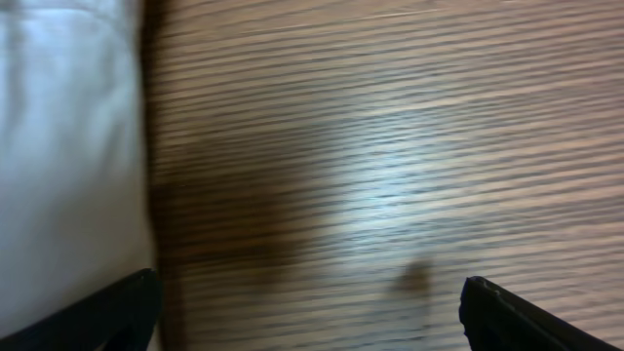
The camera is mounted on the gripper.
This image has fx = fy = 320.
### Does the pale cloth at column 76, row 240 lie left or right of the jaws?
left

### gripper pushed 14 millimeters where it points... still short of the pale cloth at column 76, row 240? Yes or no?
Yes.

